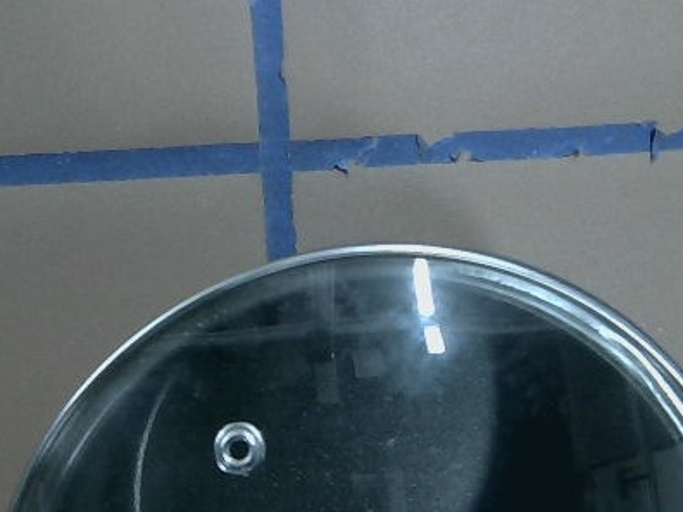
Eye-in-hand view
**Question:** How far is the point at column 300, row 40 from where the picture was taken? (in millimeters) Digits only.
**Answer:** 261

**Question:** How far is the point at column 378, row 235 from where the picture was taken? (in millimeters) Digits only.
**Answer:** 265

**Question:** How far is the point at column 68, row 102 from where the picture was taken? (in millimeters) Digits only.
**Answer:** 257

**Question:** How far is the point at column 459, row 106 from where the picture was taken? (in millimeters) Digits only.
**Answer:** 265

**Question:** How far is the point at column 92, row 350 from where the picture was taken? (in millimeters) Digits only.
**Answer:** 260

**Question:** How far is the point at column 423, row 83 from where the picture was taken? (in millimeters) Digits only.
**Answer:** 264

**Question:** Could you estimate how far the point at column 123, row 202 is from the camera? (in millimeters) Digits only.
**Answer:** 259

